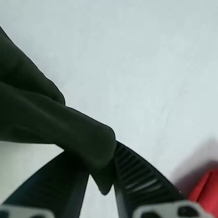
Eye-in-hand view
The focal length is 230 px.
The depth of pixel (187, 118) exceeds that of pixel (24, 157) by 0.07 meters.
The depth of pixel (195, 112) exceeds that of pixel (61, 46) by 0.05 meters.
The depth of pixel (214, 0) exceeds that of pixel (46, 38) by 0.09 meters.
From the lens, pixel (109, 121) is about 0.20 meters away.
